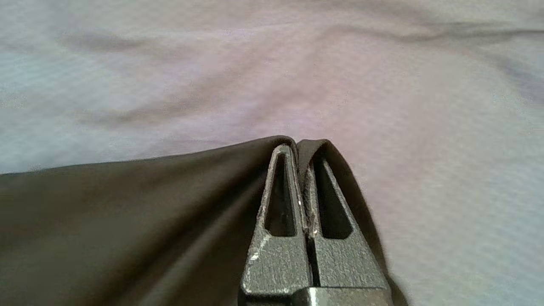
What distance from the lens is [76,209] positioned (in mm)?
163

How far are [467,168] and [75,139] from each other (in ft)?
0.97

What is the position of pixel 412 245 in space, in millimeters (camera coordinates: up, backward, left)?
(-64, -194, -100)

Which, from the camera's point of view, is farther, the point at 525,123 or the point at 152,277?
the point at 525,123

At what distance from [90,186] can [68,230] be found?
27 mm

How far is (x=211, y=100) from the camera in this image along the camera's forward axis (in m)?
0.21

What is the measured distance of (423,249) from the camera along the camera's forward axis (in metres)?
0.19

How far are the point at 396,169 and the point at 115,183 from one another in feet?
0.65

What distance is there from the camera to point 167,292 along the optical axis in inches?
5.90

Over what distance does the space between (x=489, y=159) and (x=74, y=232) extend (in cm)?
30.0

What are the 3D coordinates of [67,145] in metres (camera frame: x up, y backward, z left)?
(0.007, -0.193, 0.145)

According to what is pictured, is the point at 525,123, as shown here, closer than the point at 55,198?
No

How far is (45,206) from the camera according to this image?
162 mm

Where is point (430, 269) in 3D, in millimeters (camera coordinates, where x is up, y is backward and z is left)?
(-80, -189, -110)

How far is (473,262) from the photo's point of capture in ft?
0.64

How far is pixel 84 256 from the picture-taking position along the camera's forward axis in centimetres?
15.3

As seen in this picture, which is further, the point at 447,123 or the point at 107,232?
the point at 447,123

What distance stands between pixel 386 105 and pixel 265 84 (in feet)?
0.33

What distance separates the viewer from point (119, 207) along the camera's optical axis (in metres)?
0.16

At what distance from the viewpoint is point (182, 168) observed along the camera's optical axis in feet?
0.57
